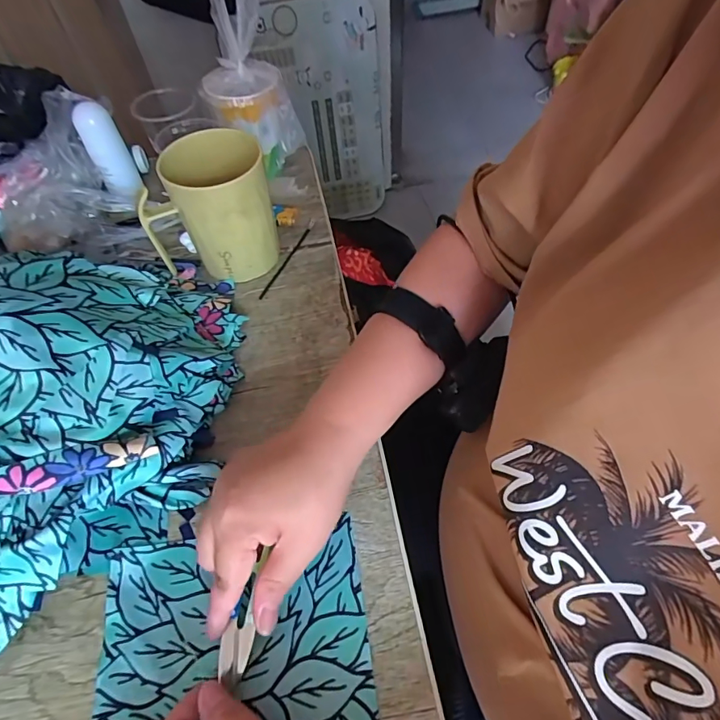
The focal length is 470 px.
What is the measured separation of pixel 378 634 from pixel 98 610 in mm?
172

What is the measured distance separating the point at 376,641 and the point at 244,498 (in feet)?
0.382

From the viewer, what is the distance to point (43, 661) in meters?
0.274

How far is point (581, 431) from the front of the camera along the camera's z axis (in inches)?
7.42

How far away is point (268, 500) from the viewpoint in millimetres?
254

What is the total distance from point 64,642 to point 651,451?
1.085 ft

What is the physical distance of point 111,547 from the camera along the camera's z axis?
0.997 ft

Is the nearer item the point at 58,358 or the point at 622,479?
the point at 622,479

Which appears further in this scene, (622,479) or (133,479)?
(133,479)

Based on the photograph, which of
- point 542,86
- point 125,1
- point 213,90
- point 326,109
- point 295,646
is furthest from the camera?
point 542,86

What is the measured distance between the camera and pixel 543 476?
203mm

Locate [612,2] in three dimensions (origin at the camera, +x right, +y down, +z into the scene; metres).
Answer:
(0.960, -1.359, 1.787)

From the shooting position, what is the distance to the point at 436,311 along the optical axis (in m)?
0.308

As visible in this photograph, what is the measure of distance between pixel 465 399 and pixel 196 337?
0.210 meters

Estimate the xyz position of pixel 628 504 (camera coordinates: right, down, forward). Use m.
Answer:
(0.102, 0.055, 0.178)

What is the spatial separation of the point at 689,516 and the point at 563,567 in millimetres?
53

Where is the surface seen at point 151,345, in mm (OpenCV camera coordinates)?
(-147, -10, 332)

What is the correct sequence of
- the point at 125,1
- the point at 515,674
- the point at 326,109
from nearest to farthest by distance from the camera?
the point at 515,674
the point at 125,1
the point at 326,109

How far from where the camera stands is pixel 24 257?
1.149ft

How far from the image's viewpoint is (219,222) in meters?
0.382

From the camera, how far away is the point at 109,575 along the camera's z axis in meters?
0.296

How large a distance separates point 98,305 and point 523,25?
2726 millimetres

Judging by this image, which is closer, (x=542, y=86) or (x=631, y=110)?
(x=631, y=110)
